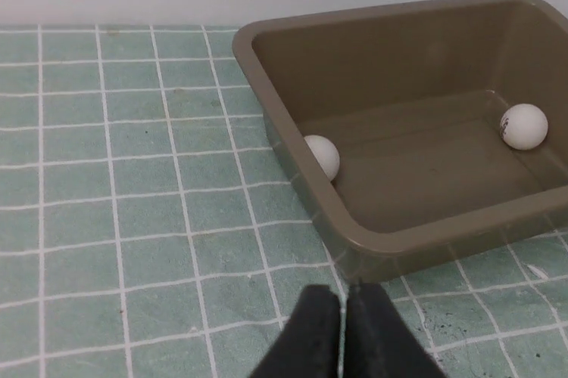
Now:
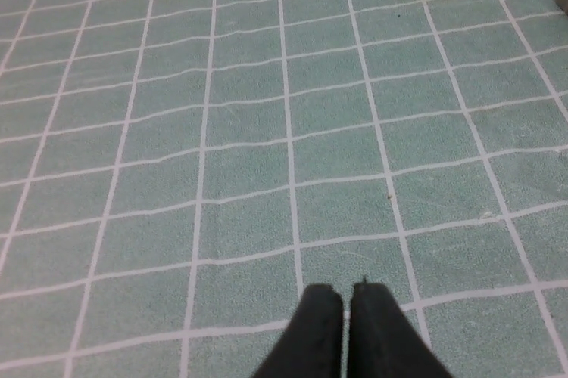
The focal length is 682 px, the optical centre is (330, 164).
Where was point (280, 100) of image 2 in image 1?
[35, 209]
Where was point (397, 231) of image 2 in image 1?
[124, 343]
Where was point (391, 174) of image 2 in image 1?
[124, 290]
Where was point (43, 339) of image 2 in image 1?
out of view
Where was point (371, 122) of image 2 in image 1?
[113, 239]
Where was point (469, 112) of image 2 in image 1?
[192, 235]
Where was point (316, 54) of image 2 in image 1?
[70, 164]
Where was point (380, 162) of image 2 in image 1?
[117, 279]
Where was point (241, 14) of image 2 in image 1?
[2, 109]
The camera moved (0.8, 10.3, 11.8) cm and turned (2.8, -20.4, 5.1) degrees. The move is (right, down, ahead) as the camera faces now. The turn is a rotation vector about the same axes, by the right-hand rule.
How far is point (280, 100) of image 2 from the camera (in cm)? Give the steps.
Same point in image 1: (35, 209)
Lens distortion: small
Corrected for the turn = (35, 209) rotated by (-2.8, 20.4, -5.1) degrees = (299, 252)
Parallax in y = 252 - 100 = 152 px
Pixels from centre = 252 - 164 = 88 px
Depth = (focal length * move down - pixels from centre * move ahead) / parallax = (682 * 10.3 - 88 * 11.8) / 152 = (7024.6 - 1038.4) / 152 = 5986.2 / 152 = 39.4 cm
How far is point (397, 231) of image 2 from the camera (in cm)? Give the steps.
Same point in image 1: (124, 343)
Lens distortion: small
Corrected for the turn = (124, 343) rotated by (-2.8, 20.4, -5.1) degrees = (389, 379)
Parallax in y = 379 - 231 = 148 px
Pixels from centre = 379 - 164 = 215 px
Depth = (focal length * move down - pixels from centre * move ahead) / parallax = (682 * 10.3 - 215 * 11.8) / 148 = (7024.6 - 2537) / 148 = 4487.6 / 148 = 30.3 cm
